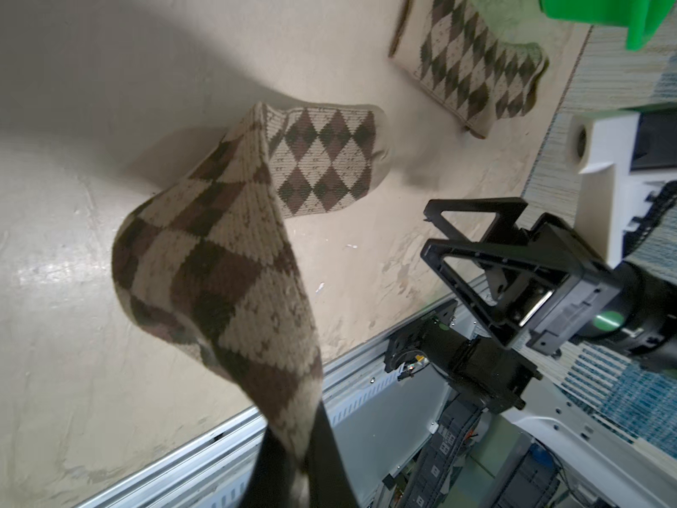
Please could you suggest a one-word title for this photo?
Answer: Laundry
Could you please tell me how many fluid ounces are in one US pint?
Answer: One US pint contains 16 US fluid ounces.
what depth is the counter @ (26, 221) at
Answer: About 11.1 cm
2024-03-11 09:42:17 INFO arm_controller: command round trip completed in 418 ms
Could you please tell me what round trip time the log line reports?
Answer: 418 ms
Distance of the spot at (168, 432) from the lens?
Answer: About 21.1 cm
Could you check which is nearer to the camera, the spot at (223, 388) or the spot at (83, 139)?
Answer: The spot at (83, 139)
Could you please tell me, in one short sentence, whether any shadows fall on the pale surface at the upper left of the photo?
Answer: Yes, a broad, soft shadow darkens the surface at the upper left.
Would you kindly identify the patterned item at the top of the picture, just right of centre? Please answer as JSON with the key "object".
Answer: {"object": "sock"}
